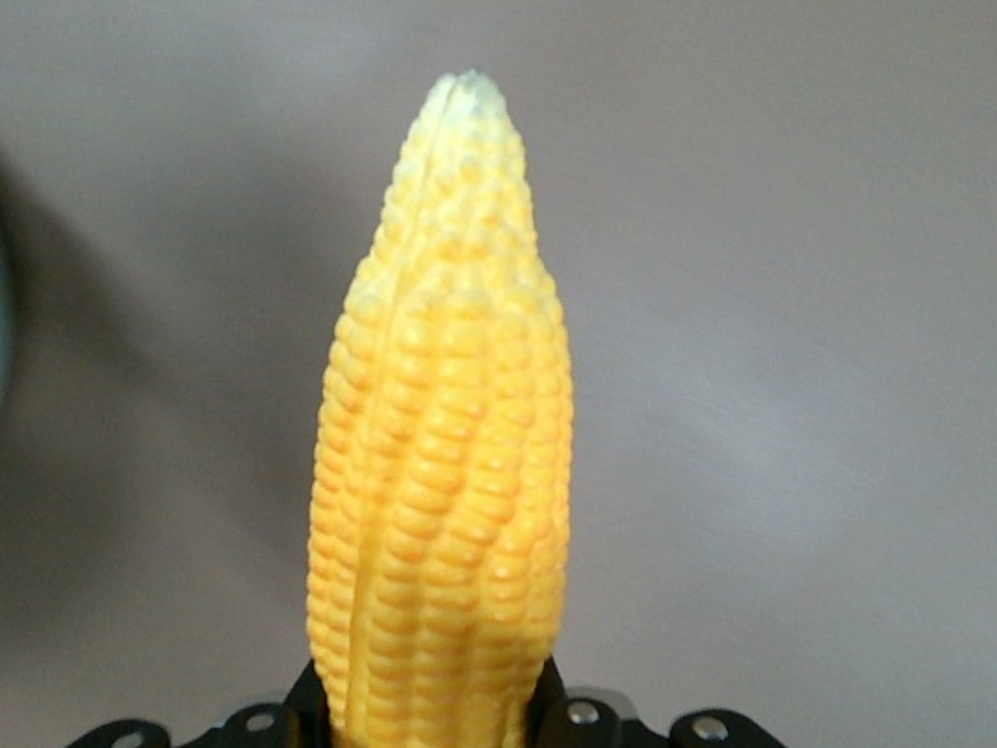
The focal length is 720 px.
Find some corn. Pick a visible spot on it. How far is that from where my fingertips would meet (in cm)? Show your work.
Where the fingertips would meet: at (437, 654), depth ≈ 16.4 cm
Corn: at (437, 548), depth ≈ 11.2 cm
Forward = object depth − fingertip depth = 11.2 − 16.4 = -5.2 cm
Right of the fingertips ≈ 0.3 cm
Down from the fingertips ≈ -3.6 cm
Distance = √(forward² + right² + down²) = √((-5.2)² + 0.3² + (-3.6)²) = 6.3 cm
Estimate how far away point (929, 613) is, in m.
0.326
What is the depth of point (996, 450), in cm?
31.5
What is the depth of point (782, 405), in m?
0.315
